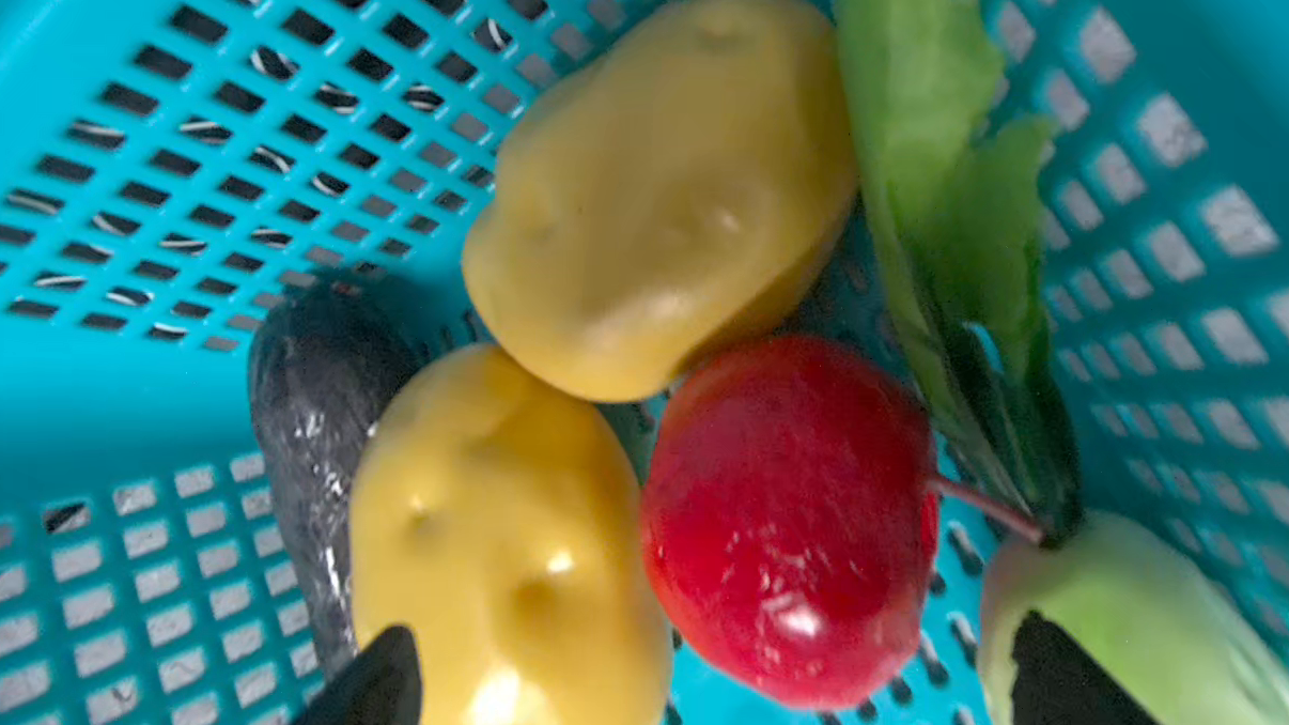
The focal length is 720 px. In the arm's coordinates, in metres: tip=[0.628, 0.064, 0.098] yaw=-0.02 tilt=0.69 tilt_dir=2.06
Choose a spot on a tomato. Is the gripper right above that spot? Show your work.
Tomato: pixel (785, 524)
Going straight down, the gripper lands at: (759, 614)
Error right in the picture ≈ 0.004 m
Error up in the picture ≈ 0.013 m
Picture right, in the arm's axes = (cos(yaw), sin(yaw)) = (cos(-0.02), sin(-0.02)) = (1.000, -0.020)
Picture up, in the arm's axes = (-sin(yaw), cos(yaw)) = (0.020, 1.000)
Move = error right * picture right + error up * picture up = 0.004 * (1.000, -0.020) + 0.013 * (0.020, 1.000) = (0.004, 0.013) m
New position = tip + move = (0.628, 0.064) + (0.004, 0.013) = (0.632, 0.077) m
Distance to move = sqrt(0.004^2 + 0.013^2) = 0.014 m
Lined up (within 0.02 m)? 0.014 < 0.02, so yes
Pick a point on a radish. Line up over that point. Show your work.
Radish: pixel (1175, 626)
Going straight down, the gripper lands at: (759, 614)
Error right in the picture ≈ 0.059 m
Error up in the picture ≈ 0.000 m
Picture right, in the arm's axes = (cos(yaw), sin(yaw)) = (cos(-0.02), sin(-0.02)) = (1.000, -0.020)
Picture up, in the arm's axes = (-sin(yaw), cos(yaw)) = (0.020, 1.000)
Move = error right * picture right + error up * picture up = 0.059 * (1.000, -0.020) + 0.000 * (0.020, 1.000) = (0.059, -0.001) m
New position = tip + move = (0.628, 0.064) + (0.059, -0.001) = (0.687, 0.063) m
Distance to move = sqrt(0.059^2 + (-0.001)^2) = 0.059 m
Lined up before the move (within 0.02 m)? 0.059 >= 0.02, so no
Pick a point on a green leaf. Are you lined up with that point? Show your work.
Green leaf: pixel (929, 112)
Going straight down, the gripper lands at: (759, 614)
Error right in the picture ≈ 0.030 m
Error up in the picture ≈ 0.067 m
Picture right, in the arm's axes = (cos(yaw), sin(yaw)) = (cos(-0.02), sin(-0.02)) = (1.000, -0.020)
Picture up, in the arm's axes = (-sin(yaw), cos(yaw)) = (0.020, 1.000)
Move = error right * picture right + error up * picture up = 0.030 * (1.000, -0.020) + 0.067 * (0.020, 1.000) = (0.031, 0.066) m
New position = tip + move = (0.628, 0.064) + (0.031, 0.066) = (0.659, 0.130) m
Distance to move = sqrt(0.031^2 + 0.066^2) = 0.073 m
Lined up (within 0.02 m)? 0.073 >= 0.02, so no
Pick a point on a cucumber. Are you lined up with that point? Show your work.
Cucumber: pixel (320, 390)
Going straight down, the gripper lands at: (759, 614)
Error right in the picture ≈ -0.116 m
Error up in the picture ≈ 0.030 m
Picture right, in the arm's axes = (cos(yaw), sin(yaw)) = (cos(-0.02), sin(-0.02)) = (1.000, -0.020)
Picture up, in the arm's axes = (-sin(yaw), cos(yaw)) = (0.020, 1.000)
Move = error right * picture right + error up * picture up = -0.116 * (1.000, -0.020) + 0.030 * (0.020, 1.000) = (-0.115, 0.032) m
New position = tip + move = (0.628, 0.064) + (-0.115, 0.032) = (0.513, 0.096) m
Distance to move = sqrt((-0.115)^2 + 0.032^2) = 0.119 m
Lined up (within 0.02 m)? 0.119 >= 0.02, so no
